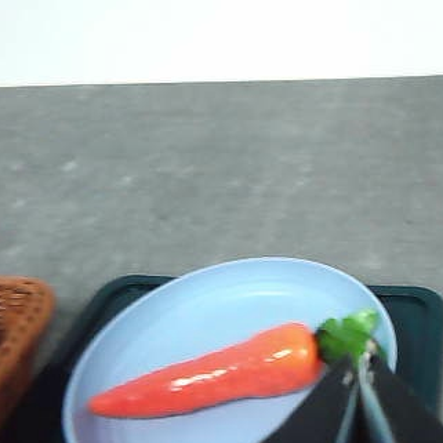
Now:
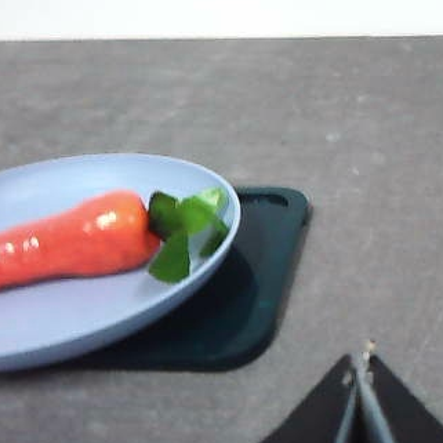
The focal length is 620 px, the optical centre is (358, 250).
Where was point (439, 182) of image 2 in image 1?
out of view
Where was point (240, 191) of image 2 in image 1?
[381, 292]
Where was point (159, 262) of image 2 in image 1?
hidden
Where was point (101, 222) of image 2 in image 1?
[278, 356]
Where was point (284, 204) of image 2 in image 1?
[421, 305]
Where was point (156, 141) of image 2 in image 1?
[291, 219]
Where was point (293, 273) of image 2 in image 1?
[440, 390]
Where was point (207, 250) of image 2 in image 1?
hidden
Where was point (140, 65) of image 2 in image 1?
[260, 118]
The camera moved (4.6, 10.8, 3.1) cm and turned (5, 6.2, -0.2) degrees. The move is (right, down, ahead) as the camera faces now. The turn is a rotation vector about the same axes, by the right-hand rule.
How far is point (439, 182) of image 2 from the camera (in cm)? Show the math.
Match in image 1: out of view, so can't triangulate
Depth: about 43.4 cm
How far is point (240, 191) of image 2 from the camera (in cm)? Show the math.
Match in image 1: (381, 292)
Lens distortion: small
With the camera's turn undone = (381, 292) rotated by (-5, -6.2, 0.2) degrees = (313, 347)
Disparity in y = 347 - 191 = 156 px
Pixels from centre = 347 - 250 = 97 px
Depth = (focal length * move down - pixels from centre * move ahead) / disparity = (620 * 10.8 - 97 * 3.1) / 156 = (6696 - 300.7) / 156 = 6395.3 / 156 = 41.0 cm
